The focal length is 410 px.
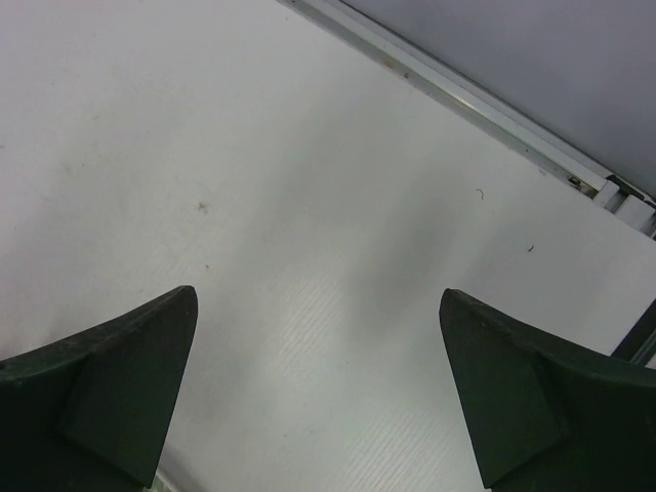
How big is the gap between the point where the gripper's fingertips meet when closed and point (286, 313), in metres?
0.180

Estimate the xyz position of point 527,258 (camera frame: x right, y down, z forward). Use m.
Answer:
(0.149, 0.010, 0.296)

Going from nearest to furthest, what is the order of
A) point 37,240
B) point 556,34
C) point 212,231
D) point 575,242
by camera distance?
1. point 556,34
2. point 575,242
3. point 212,231
4. point 37,240

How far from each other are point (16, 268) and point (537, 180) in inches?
17.95

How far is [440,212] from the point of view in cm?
31.0

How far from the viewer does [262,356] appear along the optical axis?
1.059ft

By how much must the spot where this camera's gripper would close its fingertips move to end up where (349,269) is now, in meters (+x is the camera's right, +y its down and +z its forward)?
(0.021, 0.000, 0.168)

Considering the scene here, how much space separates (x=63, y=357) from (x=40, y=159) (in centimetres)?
38.1

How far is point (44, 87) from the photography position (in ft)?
1.258

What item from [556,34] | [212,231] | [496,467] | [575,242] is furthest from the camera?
[212,231]

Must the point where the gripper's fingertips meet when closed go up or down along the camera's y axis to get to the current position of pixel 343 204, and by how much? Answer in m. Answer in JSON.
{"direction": "up", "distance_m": 0.051}

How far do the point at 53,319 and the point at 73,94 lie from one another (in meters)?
0.210

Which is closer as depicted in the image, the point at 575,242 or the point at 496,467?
the point at 496,467

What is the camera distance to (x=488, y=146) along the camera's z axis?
0.309 metres

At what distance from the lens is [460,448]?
0.957 feet

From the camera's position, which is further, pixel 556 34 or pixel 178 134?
pixel 178 134

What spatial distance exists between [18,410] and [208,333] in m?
0.278

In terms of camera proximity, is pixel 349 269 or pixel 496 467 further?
pixel 349 269

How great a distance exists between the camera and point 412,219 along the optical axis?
1.027 feet

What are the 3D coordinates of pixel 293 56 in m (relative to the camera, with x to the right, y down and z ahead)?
(-0.028, -0.161, 0.344)

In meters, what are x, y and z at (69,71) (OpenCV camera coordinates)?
(-0.245, -0.166, 0.380)

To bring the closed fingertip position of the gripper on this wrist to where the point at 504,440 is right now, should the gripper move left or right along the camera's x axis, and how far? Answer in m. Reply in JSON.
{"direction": "right", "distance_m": 0.046}

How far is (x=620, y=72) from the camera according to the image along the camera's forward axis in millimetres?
255

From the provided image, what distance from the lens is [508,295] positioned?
0.971ft

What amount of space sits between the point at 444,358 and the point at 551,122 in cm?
21.4

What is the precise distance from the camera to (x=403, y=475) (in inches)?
11.67

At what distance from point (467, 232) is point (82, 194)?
337mm
